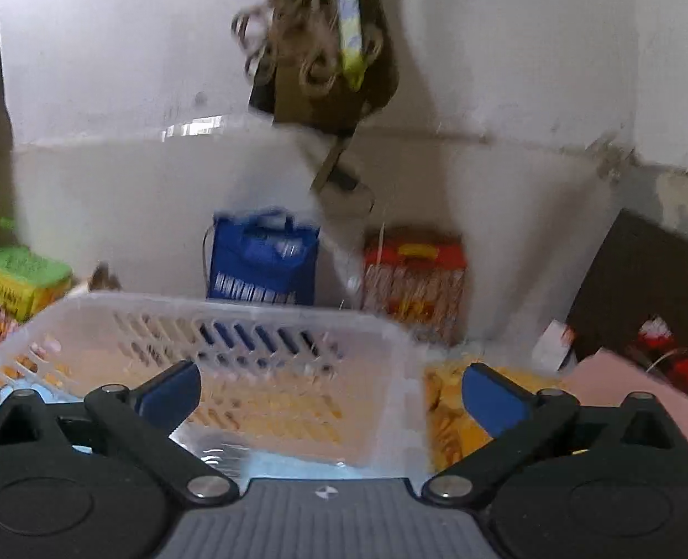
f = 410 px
For the surface at (87,54) and the surface at (615,223), whose distance to the camera is larger? -> Depth comparison of the surface at (87,54) and the surface at (615,223): the farther is the surface at (615,223).
Not the pixel distance, the real one: how far is the surface at (294,190) from the surface at (61,284) in centimeters? Roughly is fine. -> Between the surface at (294,190) and the surface at (61,284), the distance is 70 cm.
camera to the surface at (294,190) distance pls
[centimeters] Roughly is fine. -> The surface at (294,190) has a depth from the camera of 97 cm.
Compute the norm of the vector from the surface at (203,173) to the surface at (647,140). [centimeters] Roughly is fine. -> Going straight from the surface at (203,173) to the surface at (647,140) covers 121 cm.
